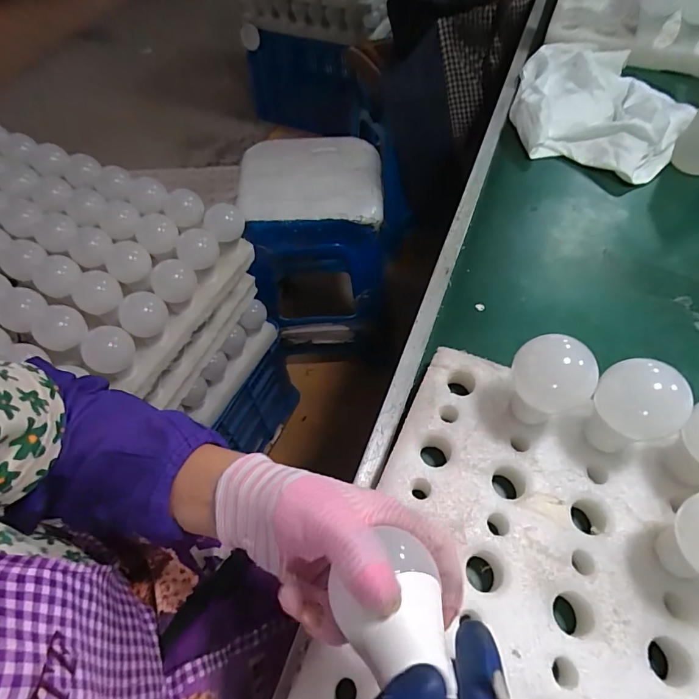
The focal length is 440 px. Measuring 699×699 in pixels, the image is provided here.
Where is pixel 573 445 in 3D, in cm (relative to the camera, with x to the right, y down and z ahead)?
(18.5, 7.9, 35.9)

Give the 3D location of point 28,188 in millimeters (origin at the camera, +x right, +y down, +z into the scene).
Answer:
(-503, -252, 683)

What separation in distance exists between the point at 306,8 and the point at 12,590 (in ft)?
5.35

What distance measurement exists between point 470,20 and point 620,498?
109.2 cm

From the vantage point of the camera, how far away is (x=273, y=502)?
0.806ft

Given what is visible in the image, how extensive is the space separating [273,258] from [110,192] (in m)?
0.32

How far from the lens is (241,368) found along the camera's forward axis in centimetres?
88.0

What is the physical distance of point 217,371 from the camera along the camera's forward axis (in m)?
0.80

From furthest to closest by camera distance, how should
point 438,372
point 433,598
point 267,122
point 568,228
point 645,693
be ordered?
1. point 267,122
2. point 568,228
3. point 438,372
4. point 645,693
5. point 433,598

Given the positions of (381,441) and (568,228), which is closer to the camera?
(381,441)

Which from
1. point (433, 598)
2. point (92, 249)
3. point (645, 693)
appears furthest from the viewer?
point (92, 249)

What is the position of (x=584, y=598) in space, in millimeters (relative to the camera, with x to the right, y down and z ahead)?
(164, 174, 304)

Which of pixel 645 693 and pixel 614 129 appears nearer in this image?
pixel 645 693

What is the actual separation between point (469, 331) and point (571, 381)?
0.15 metres

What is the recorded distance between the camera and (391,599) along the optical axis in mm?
193

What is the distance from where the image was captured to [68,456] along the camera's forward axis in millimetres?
290

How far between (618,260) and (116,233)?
663 millimetres

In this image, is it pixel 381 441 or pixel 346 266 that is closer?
pixel 381 441

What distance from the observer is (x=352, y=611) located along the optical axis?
20.5 centimetres

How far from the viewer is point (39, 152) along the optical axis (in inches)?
28.37

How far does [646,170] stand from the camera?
1.914 feet

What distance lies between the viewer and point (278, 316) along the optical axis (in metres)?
1.04

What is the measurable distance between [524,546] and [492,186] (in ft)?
1.50
